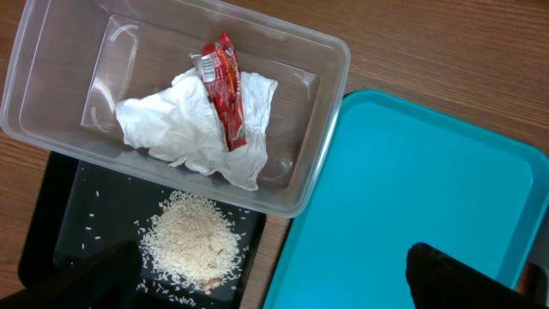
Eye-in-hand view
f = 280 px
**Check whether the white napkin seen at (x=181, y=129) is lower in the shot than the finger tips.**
no

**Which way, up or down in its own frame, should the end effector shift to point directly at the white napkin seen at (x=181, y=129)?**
down

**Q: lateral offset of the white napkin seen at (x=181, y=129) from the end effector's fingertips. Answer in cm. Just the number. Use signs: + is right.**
-11.9

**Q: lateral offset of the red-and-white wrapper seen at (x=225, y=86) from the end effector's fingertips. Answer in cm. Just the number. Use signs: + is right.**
-6.3

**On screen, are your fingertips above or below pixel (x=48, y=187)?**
below

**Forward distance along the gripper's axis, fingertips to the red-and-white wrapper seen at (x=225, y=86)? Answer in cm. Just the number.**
27.7

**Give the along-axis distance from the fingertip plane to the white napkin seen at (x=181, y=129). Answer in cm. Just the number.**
25.8

